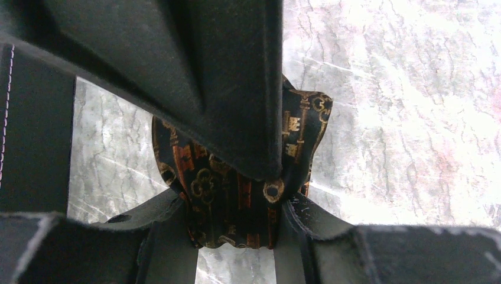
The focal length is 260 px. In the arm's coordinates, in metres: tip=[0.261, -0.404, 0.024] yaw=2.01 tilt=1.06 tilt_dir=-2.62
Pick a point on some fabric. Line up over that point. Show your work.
Fabric: pixel (234, 201)
Spot straight below the gripper: (239, 173)
Gap right in the image ≈ 0.006 m
Gap up in the image ≈ -0.014 m
Image right, in the arm's axes = (cos(yaw), sin(yaw)) = (cos(2.01), sin(2.01)) = (-0.425, 0.905)
Image up, in the arm's axes = (-sin(yaw), cos(yaw)) = (-0.905, -0.425)
Move = gap right · image right + gap up · image up = 0.006 · (-0.425, 0.905) + (-0.014) · (-0.905, -0.425) = (0.010, 0.011) m
Target = tip + move = (0.261, -0.404) + (0.010, 0.011) = (0.271, -0.393) m
Distance to move = √(0.010² + 0.011²) = 0.015 m
Lined up to begin with (within 0.02 m)? 0.015 < 0.02, so yes
